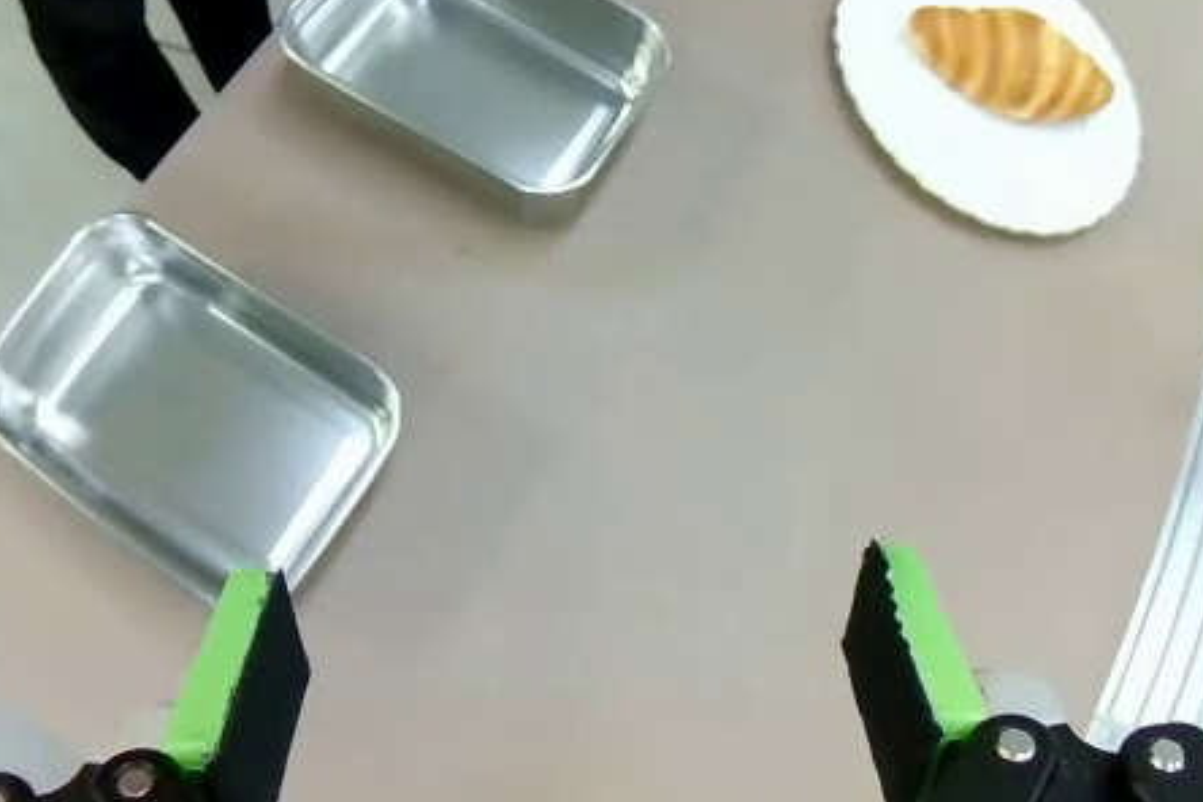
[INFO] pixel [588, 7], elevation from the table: 0.043 m
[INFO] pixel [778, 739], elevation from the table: 0.000 m
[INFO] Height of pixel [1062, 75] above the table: 0.041 m
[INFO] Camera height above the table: 0.470 m
